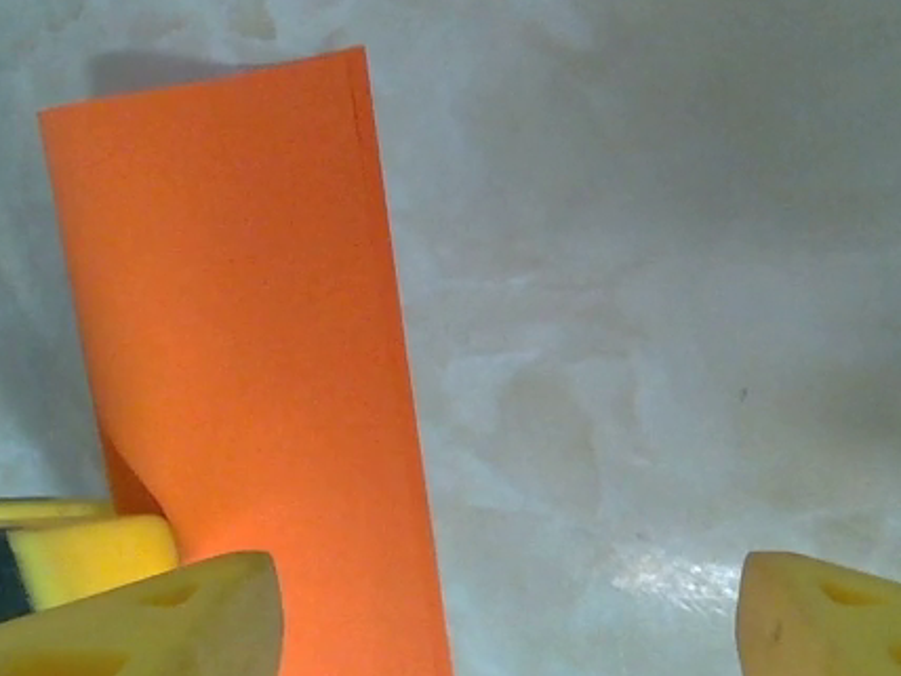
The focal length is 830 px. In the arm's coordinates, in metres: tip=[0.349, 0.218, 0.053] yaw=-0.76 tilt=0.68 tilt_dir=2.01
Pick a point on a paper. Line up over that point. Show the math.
Paper: pixel (253, 356)
Going straight down, the gripper lands at: (677, 463)
Gap right in the picture ≈ -0.098 m
Gap up in the picture ≈ -0.001 m
Picture right, in the arm's axes = (cos(yaw), sin(yaw)) = (cos(-0.76), sin(-0.76)) = (0.725, -0.689)
Picture up, in the arm's axes = (-sin(yaw), cos(yaw)) = (0.689, 0.725)
Move = gap right * picture right + gap up * picture up = -0.098 * (0.725, -0.689) + (-0.001) * (0.689, 0.725) = (-0.072, 0.067) m
Target = tip + move = (0.349, 0.218) + (-0.072, 0.067) = (0.277, 0.285) m
Length of the move = sqrt((-0.072)^2 + 0.067^2) = 0.098 m
Lined up already (within 0.02 m)? 0.098 >= 0.02, so no
